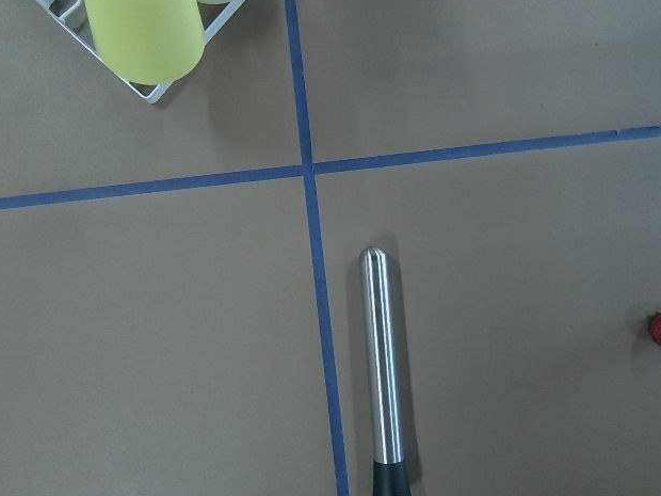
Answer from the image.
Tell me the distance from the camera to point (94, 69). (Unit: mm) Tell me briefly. Roughly 433mm from the viewpoint.
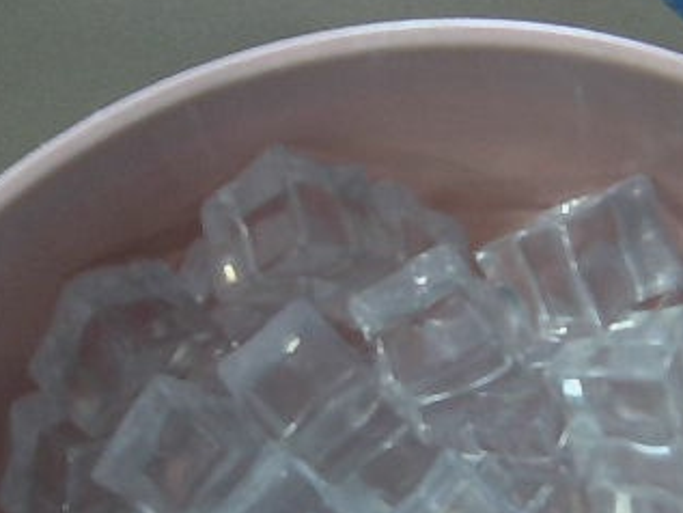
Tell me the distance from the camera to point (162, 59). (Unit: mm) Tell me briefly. Roughly 226mm from the viewpoint.
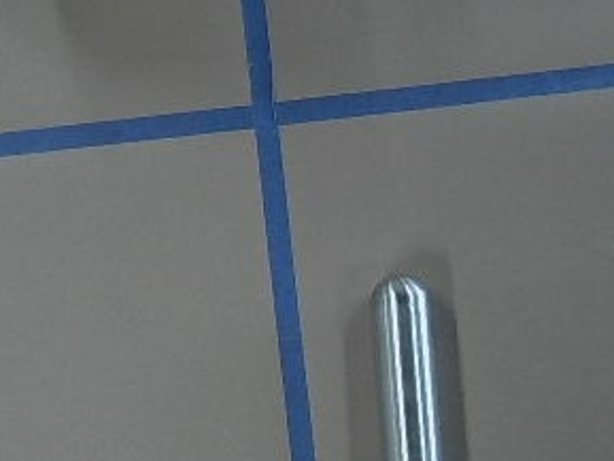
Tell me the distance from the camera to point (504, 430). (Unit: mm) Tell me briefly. Roughly 402mm from the viewpoint.
